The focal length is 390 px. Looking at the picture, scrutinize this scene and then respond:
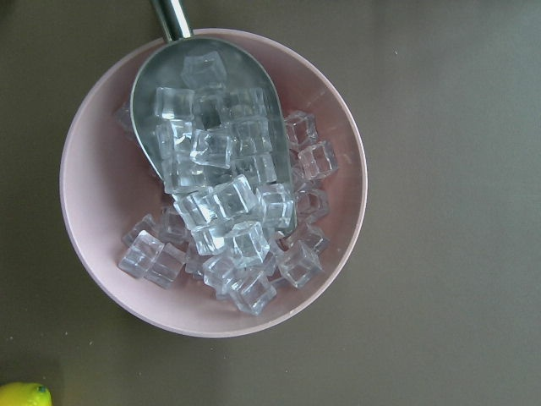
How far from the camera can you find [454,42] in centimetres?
34.6

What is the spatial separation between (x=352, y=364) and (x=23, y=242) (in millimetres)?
317

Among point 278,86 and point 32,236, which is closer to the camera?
point 278,86

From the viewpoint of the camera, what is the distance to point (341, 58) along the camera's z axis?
348 mm

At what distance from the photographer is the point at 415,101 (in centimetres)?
34.6

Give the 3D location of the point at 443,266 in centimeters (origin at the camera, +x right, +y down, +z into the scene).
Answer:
(15.2, 5.8, 34.6)

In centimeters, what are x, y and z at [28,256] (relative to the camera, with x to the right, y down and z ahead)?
(-22.1, 5.0, 35.5)

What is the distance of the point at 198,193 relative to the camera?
0.860 ft

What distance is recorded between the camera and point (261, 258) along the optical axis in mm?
260

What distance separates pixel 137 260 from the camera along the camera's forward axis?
0.928 ft

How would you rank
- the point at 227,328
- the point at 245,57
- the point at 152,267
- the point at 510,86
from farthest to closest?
the point at 510,86, the point at 152,267, the point at 227,328, the point at 245,57

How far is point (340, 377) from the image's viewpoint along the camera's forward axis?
348 millimetres

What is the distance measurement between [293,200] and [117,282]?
0.433 feet

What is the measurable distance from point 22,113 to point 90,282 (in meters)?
0.166

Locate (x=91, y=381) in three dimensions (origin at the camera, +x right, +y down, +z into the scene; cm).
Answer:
(-16.3, 16.2, 35.3)

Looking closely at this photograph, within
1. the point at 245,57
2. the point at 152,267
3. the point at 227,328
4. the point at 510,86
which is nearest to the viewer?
the point at 245,57

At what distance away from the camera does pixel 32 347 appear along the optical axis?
35.4cm

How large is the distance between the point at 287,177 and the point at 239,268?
71 mm

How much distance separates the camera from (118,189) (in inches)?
11.96

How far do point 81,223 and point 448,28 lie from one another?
341 millimetres

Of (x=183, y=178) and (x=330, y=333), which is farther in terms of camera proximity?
(x=330, y=333)

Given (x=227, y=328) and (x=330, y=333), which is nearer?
(x=227, y=328)

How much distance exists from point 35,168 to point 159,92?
0.178m
